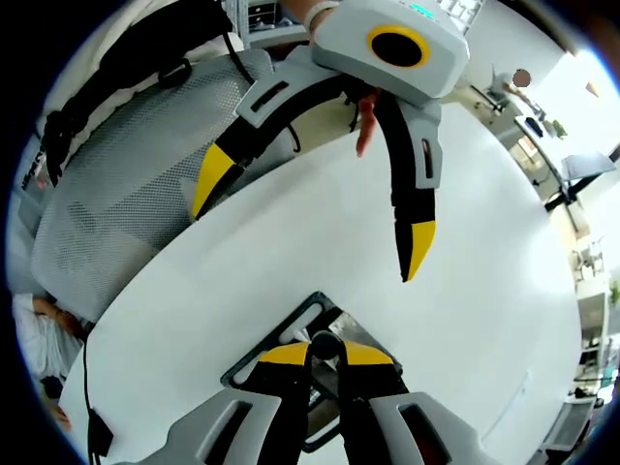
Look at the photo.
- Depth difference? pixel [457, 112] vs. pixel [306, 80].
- 28.4 cm
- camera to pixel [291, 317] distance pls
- 19.6 cm
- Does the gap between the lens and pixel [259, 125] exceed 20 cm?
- no
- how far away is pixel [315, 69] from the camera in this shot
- 9.1 cm
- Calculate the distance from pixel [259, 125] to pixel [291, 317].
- 17.1 cm
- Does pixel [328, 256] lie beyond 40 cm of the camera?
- no
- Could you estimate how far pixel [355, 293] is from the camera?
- 21.4 cm
